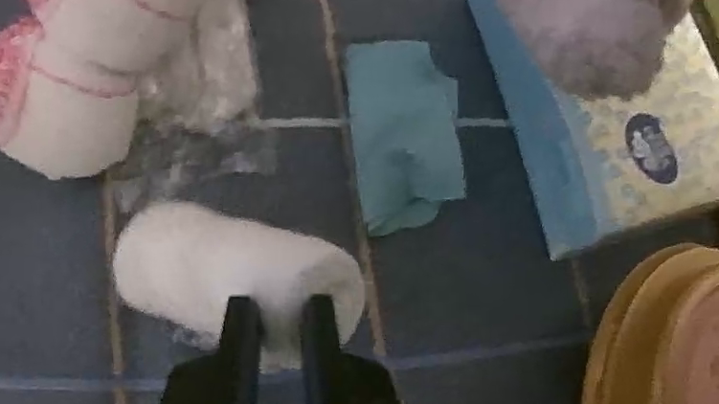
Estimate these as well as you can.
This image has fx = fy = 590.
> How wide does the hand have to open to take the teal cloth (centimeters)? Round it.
4 cm.
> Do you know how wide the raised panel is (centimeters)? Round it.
No raised panel in view, so I can't say.
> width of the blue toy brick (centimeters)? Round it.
No blue toy brick in view, so I can't say.
